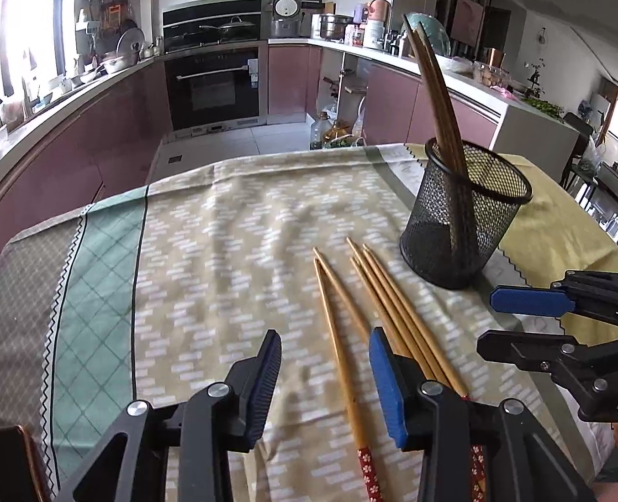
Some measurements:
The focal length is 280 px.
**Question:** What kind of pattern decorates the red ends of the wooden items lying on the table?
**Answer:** The red ends bear a pattern of small, pale flowers.

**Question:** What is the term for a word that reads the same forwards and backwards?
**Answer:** A palindrome

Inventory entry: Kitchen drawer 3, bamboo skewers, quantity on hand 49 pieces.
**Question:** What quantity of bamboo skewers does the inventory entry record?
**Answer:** The entry records 49 pieces of bamboo skewers.

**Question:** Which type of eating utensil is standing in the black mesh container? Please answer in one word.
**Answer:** Chopsticks

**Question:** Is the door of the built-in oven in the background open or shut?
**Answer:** The oven door is shut.

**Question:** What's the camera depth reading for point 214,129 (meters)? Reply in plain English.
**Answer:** Looks like 2.18 m.

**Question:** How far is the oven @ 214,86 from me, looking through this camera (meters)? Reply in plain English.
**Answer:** It's roughly 1.91 m from the lens.

